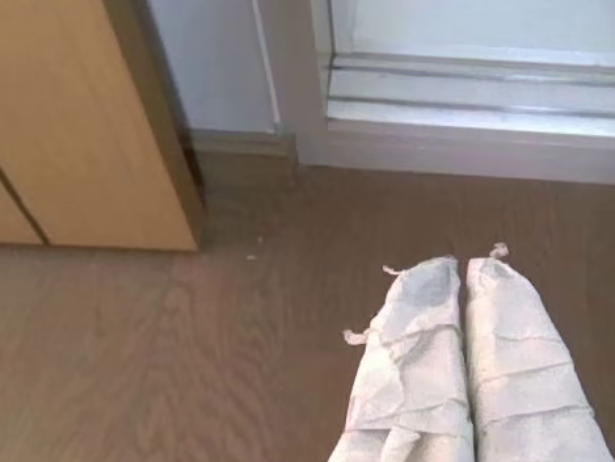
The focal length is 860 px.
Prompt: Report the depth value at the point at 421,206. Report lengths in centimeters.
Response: 91.8 cm

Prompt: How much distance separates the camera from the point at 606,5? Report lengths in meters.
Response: 0.964 m

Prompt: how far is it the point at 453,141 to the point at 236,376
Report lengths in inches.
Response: 13.1 in

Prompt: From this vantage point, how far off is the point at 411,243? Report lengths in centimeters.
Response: 89.1 cm

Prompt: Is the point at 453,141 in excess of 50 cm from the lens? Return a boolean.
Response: true

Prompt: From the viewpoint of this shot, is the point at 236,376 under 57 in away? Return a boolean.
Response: true

